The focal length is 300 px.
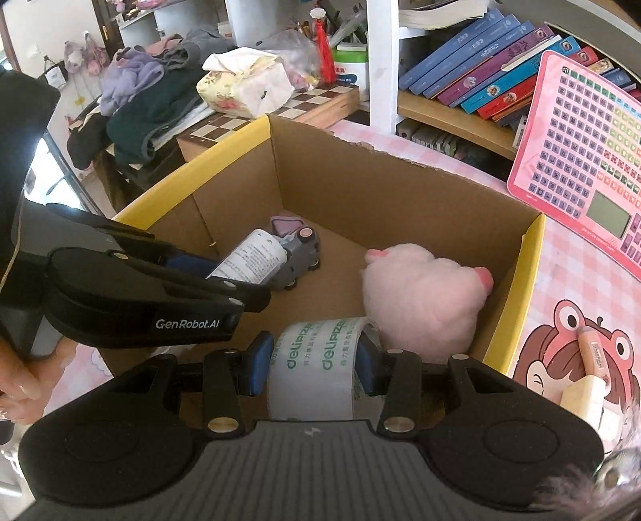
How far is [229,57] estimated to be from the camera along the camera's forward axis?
14.31 inches

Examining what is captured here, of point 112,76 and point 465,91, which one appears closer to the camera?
point 465,91

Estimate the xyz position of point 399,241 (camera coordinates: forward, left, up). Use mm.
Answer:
(247, -75, 21)

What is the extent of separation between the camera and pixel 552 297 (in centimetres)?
23.3

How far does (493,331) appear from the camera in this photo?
0.452 feet

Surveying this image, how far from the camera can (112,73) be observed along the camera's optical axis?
461 millimetres

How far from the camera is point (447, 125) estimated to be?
1.236 feet

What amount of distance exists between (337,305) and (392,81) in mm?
337

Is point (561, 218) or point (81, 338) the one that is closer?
point (81, 338)

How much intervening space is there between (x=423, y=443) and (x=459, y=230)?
0.177 meters

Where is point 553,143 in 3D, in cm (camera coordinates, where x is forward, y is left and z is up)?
(25.9, -30.5, 15.4)

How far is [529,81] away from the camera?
27.9 cm

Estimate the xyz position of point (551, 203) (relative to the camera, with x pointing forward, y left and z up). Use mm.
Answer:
(289, -313, 82)

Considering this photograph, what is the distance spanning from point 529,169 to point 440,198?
23.1cm

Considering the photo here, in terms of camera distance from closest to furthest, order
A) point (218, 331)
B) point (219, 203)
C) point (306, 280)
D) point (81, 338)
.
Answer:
point (81, 338) → point (218, 331) → point (219, 203) → point (306, 280)

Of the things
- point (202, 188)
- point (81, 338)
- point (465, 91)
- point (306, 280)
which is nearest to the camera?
point (81, 338)

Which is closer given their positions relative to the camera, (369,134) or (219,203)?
(219,203)

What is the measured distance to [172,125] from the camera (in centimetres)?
42.9

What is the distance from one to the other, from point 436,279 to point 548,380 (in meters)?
0.160

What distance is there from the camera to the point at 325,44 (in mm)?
401

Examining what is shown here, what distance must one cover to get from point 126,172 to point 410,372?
0.592m

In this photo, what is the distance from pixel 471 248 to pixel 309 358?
0.148 meters

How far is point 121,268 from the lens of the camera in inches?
4.16
